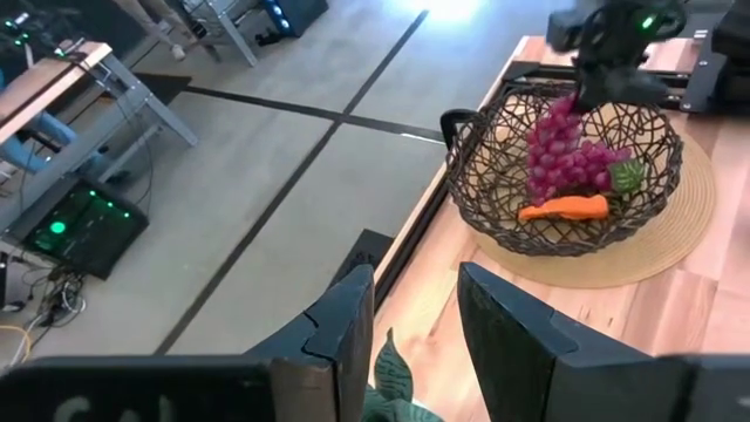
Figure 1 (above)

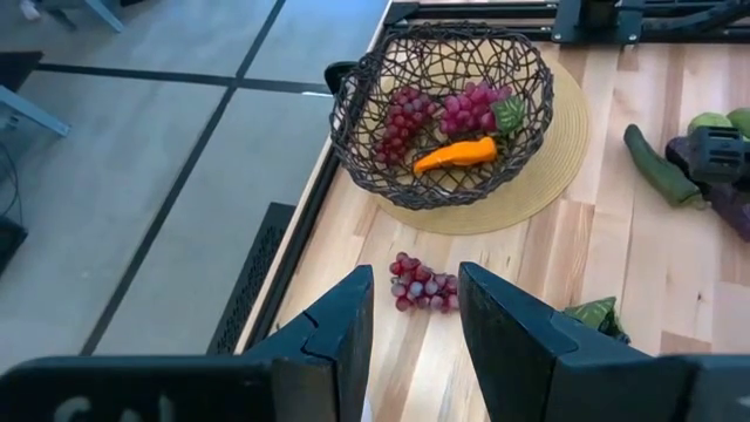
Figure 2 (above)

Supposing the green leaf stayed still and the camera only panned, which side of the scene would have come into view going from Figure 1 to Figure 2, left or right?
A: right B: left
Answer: A
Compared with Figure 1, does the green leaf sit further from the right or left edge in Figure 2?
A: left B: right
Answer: B
